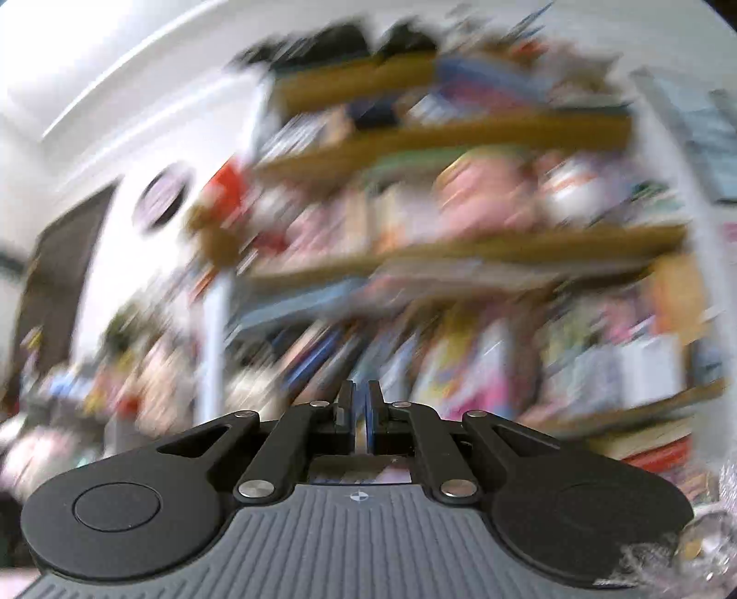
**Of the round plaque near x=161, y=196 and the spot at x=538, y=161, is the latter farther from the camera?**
No.

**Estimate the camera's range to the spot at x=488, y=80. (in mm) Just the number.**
560

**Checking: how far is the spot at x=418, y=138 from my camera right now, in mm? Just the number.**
637

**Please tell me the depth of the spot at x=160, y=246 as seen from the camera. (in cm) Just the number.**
115.9

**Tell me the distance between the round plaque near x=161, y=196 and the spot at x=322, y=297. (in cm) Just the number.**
113.2

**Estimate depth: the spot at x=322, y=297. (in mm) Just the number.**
568

